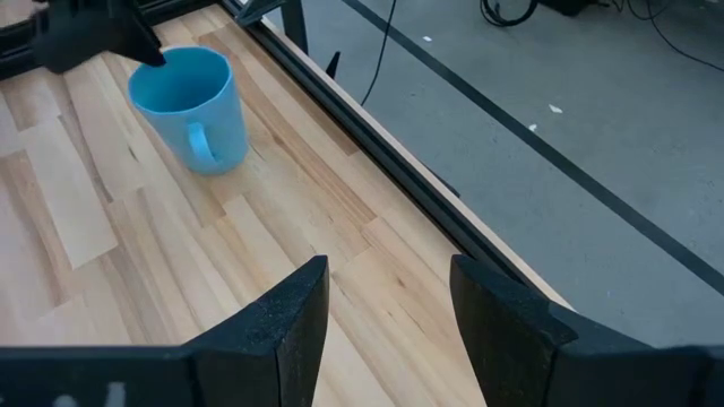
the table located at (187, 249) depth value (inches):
13
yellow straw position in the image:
Not in the image
